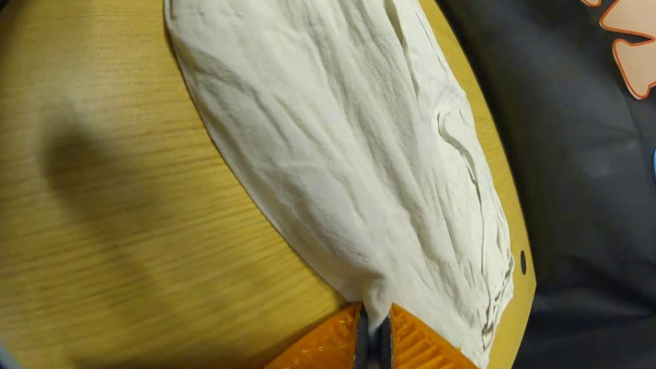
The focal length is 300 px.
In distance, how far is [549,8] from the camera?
41.3 centimetres

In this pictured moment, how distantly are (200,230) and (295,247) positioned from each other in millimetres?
46

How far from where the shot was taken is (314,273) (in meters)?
0.129

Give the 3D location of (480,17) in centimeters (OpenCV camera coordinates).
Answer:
(35.4, -46.7, 53.9)

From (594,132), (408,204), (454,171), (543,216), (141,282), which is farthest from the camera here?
(543,216)

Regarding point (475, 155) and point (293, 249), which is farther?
point (475, 155)

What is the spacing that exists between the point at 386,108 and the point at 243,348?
174 mm

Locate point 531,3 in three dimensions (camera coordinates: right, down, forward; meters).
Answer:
(0.450, -0.488, 0.436)

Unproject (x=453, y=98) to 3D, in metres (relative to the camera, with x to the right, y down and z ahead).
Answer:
(0.163, -0.131, 0.349)

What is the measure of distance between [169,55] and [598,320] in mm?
1064

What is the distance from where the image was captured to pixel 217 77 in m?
0.109

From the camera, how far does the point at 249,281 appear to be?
0.107 meters

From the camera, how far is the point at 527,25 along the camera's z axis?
469 mm

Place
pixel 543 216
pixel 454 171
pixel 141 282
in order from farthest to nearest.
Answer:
pixel 543 216 → pixel 454 171 → pixel 141 282

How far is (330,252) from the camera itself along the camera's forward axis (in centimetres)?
12.8

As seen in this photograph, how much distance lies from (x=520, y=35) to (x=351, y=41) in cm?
59.6

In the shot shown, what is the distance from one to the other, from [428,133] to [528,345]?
3.015 ft

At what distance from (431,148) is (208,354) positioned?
19.7 cm

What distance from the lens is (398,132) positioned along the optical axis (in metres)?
0.186

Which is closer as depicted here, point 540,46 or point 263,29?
point 263,29

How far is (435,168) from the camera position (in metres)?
0.204

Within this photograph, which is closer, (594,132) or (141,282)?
(141,282)

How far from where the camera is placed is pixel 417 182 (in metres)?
0.182
